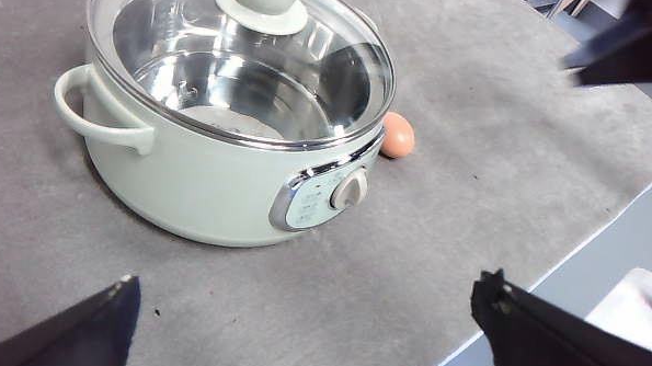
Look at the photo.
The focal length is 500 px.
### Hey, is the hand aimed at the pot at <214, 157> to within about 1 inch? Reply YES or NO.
NO

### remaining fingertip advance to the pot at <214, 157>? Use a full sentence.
The forward offset of the pot at <214, 157> from the gripper's fingertips along the approach axis is 197 millimetres.

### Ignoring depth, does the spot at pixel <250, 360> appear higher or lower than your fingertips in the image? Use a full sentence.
The spot at pixel <250, 360> is lower in the image.

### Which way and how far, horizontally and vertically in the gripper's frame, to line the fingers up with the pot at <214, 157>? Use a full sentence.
Aligning the claw with the pot at <214, 157> in the gripper's own frame takes 62 millimetres to the left and 22 millimetres down.

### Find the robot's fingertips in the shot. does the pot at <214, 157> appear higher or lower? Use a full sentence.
In the shot, the pot at <214, 157> appears higher than the robot's fingertips.

